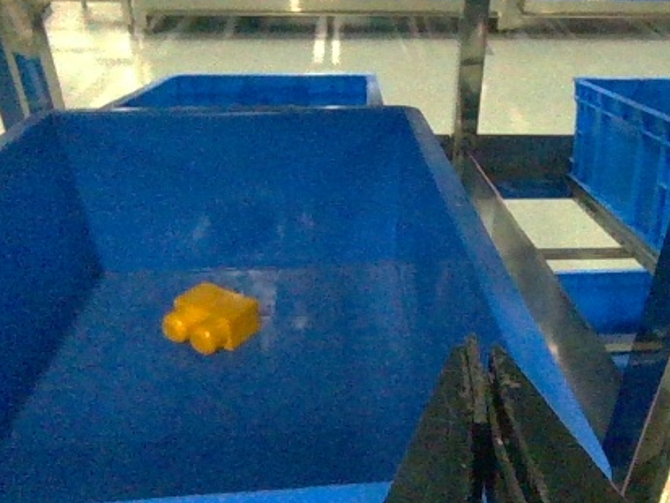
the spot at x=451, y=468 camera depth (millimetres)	71
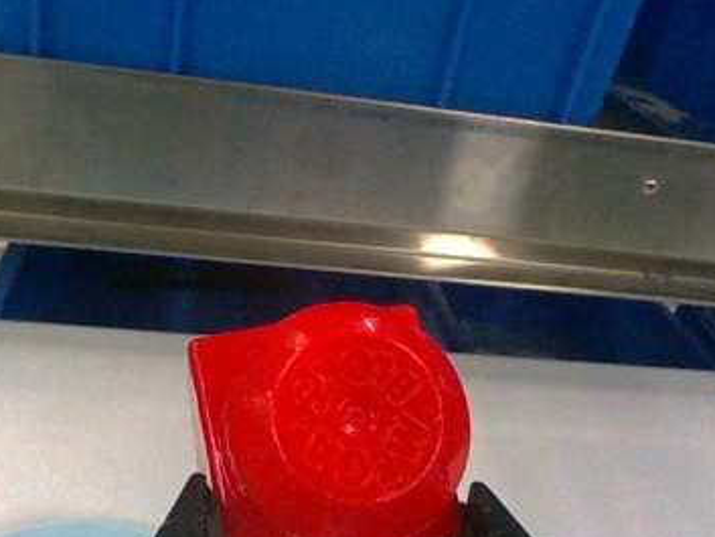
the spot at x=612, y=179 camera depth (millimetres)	474
